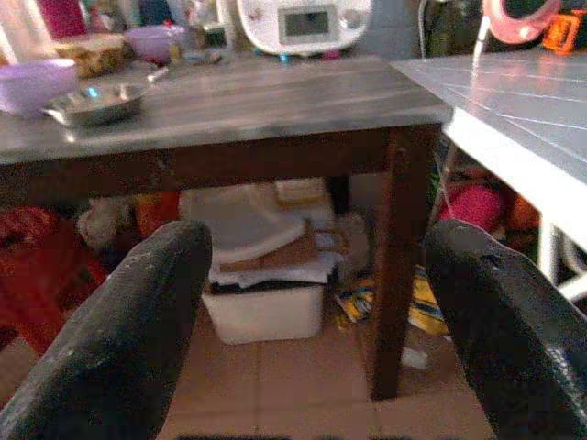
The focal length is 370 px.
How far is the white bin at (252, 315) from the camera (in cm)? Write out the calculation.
Physical size ≈ 27.9 cm
Endpoints: (211, 317), (321, 313)
Size in the image = √((321 - 211)² + (317 - 313)²) = 110 px
Distance from the camera = focal length · physical size / size in the image = 370 · 27.9 / 110 = 93.8 cm
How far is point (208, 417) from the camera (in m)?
0.846
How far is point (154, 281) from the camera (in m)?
0.068
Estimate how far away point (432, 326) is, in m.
0.832
